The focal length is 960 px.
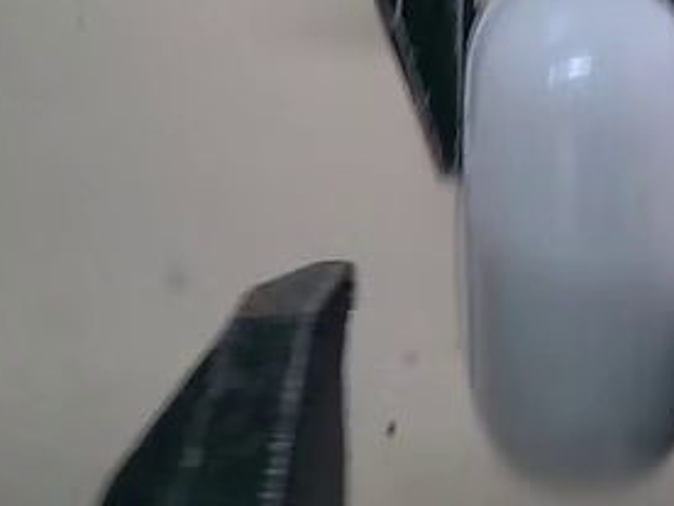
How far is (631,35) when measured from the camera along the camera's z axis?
3.24 inches

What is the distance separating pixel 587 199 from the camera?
0.266ft

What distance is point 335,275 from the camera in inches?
3.53

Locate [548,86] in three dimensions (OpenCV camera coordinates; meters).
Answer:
(0.018, -0.015, 0.082)

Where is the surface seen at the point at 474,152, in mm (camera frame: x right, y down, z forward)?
(13, -9, 87)

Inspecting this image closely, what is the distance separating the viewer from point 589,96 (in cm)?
8.0

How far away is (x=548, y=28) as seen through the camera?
0.274 ft

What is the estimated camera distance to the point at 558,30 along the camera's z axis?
8.3 centimetres

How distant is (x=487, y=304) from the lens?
8.8 cm

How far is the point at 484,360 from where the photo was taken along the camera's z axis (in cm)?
9.0

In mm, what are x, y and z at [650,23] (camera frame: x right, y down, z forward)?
(29, -21, 84)

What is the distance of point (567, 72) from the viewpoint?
0.081m
